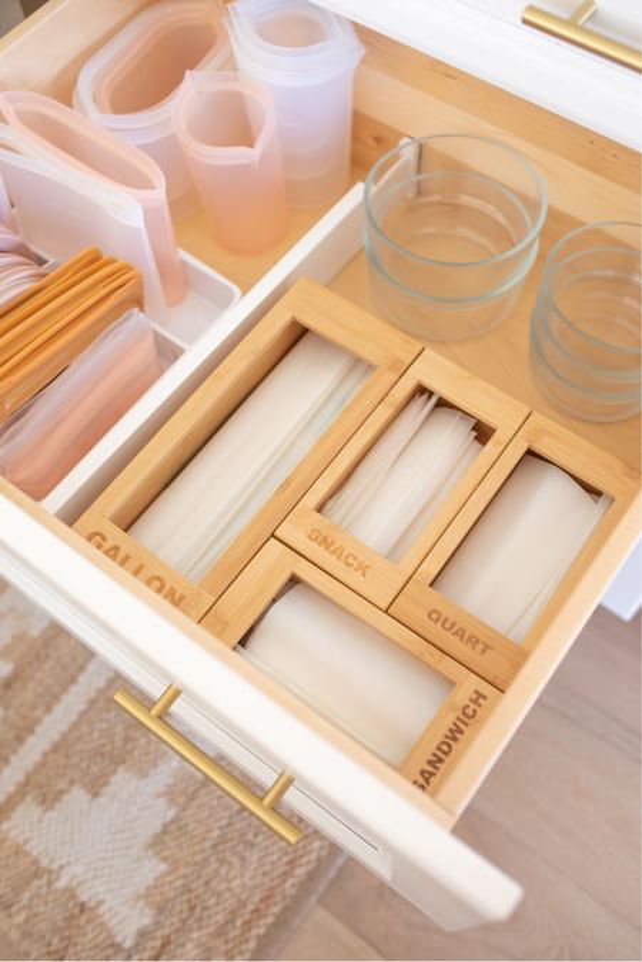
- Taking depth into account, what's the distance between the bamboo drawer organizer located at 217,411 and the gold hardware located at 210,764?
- 29.8 cm
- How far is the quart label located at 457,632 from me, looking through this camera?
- 109.8 cm
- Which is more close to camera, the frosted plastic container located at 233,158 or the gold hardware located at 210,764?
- The gold hardware
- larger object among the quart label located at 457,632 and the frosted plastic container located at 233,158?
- The frosted plastic container
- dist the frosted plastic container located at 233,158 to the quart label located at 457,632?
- 45.5 cm
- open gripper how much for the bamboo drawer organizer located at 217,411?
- 12.0 cm
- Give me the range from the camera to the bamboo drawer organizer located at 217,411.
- 121.2 cm
